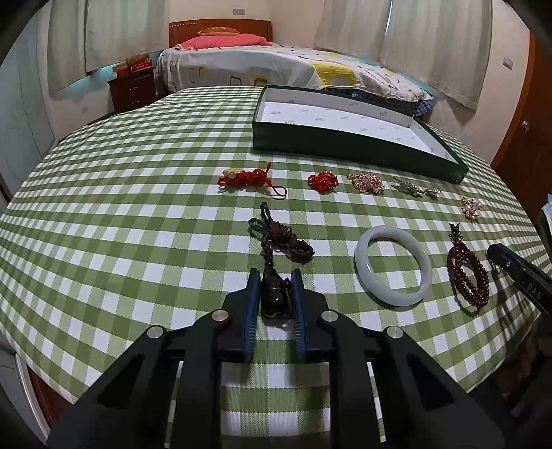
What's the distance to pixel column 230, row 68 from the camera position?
29.6 inches
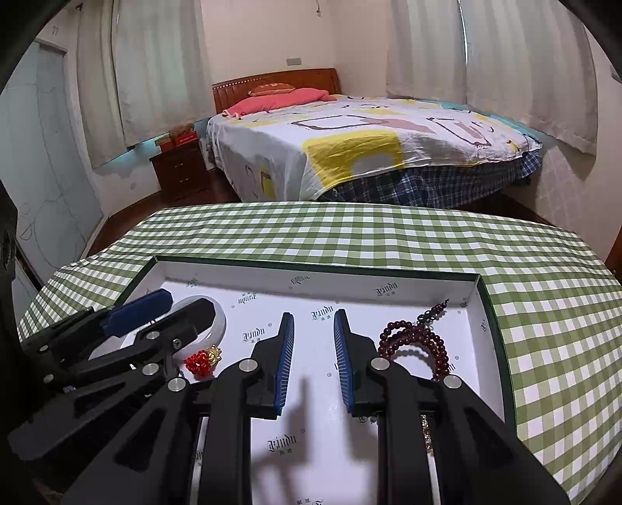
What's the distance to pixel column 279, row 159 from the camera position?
18.3 inches
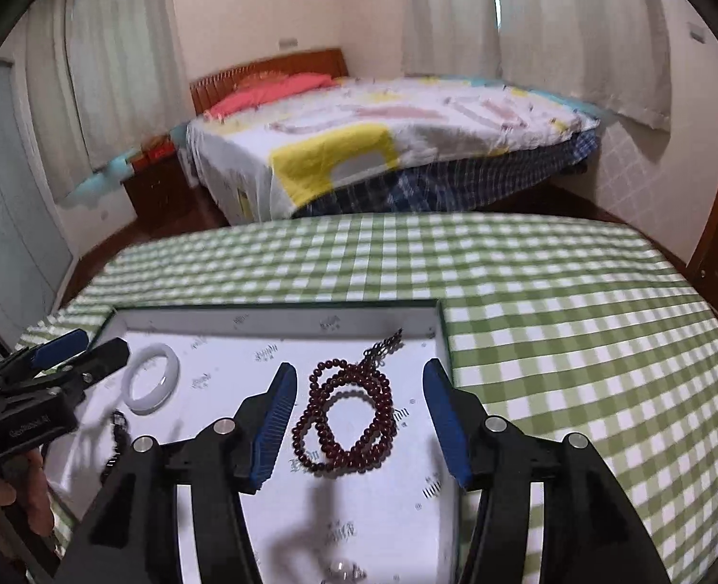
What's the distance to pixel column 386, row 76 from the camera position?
73.0 inches
